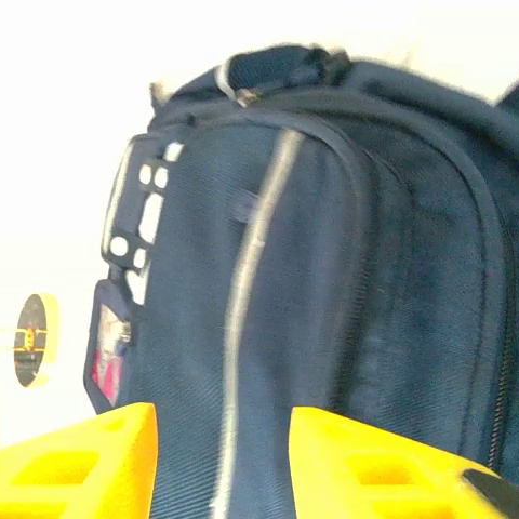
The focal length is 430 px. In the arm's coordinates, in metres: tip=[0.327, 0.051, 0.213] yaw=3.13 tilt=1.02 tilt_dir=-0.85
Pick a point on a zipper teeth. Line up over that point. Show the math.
Zipper teeth: pixel (290, 140)
Where the gripper would land: (413, 406)
Error right in the picture ≈ -0.026 m
Error up in the picture ≈ 0.107 m
Picture right, in the arm's axes = (cos(yaw), sin(yaw)) = (cos(3.13), sin(3.13)) = (-1.000, 0.012)
Picture up, in the arm's axes = (-sin(yaw), cos(yaw)) = (-0.012, -1.000)
Move = error right × picture right + error up × picture up = -0.026 × (-1.000, 0.012) + 0.107 × (-0.012, -1.000) = (0.025, -0.107) m
Goal = tip + move = (0.327, 0.051) + (0.025, -0.107) = (0.352, -0.056) m
Length of the move = √(0.025² + (-0.107)²) = 0.110 m
Lined up before the move (within 0.02 m)? 0.110 ≥ 0.02, so no
